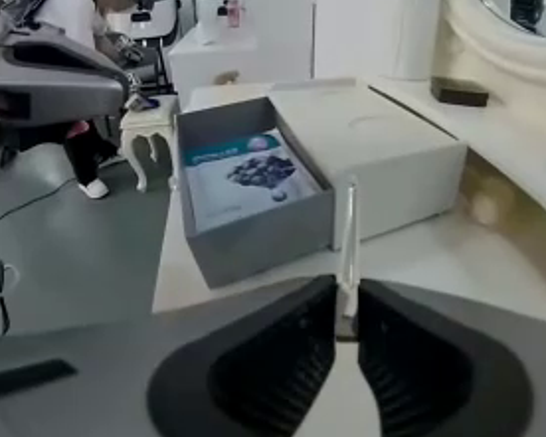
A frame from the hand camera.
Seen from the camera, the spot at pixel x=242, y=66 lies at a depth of 44.9 in.
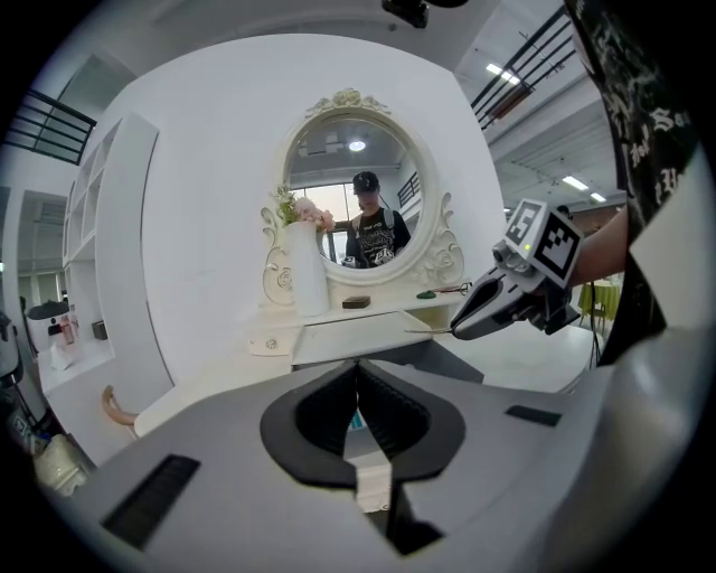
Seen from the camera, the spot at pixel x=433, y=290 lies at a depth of 19.6 in.
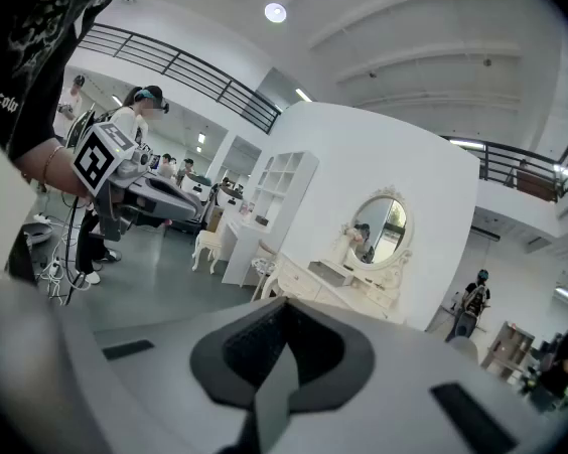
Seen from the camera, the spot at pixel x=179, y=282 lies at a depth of 51.2 in.
